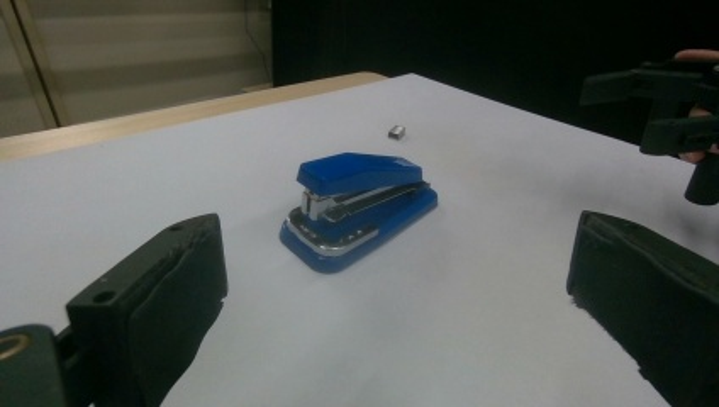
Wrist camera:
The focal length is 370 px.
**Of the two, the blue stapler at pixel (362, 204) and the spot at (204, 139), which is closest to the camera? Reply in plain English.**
Of the spot at (204, 139) and the blue stapler at pixel (362, 204), the one nearer the lens is the blue stapler at pixel (362, 204).

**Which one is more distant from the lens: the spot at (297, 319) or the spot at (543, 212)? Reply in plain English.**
Of the spot at (297, 319) and the spot at (543, 212), the one farther from the camera is the spot at (543, 212).

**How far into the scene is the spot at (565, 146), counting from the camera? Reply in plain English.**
The picture puts the spot at (565, 146) at a depth of 46.6 centimetres.

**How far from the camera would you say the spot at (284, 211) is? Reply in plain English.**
The spot at (284, 211) sits 28.8 centimetres from the camera.

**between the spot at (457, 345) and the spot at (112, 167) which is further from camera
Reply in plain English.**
Of the spot at (457, 345) and the spot at (112, 167), the camera is farther from the spot at (112, 167).

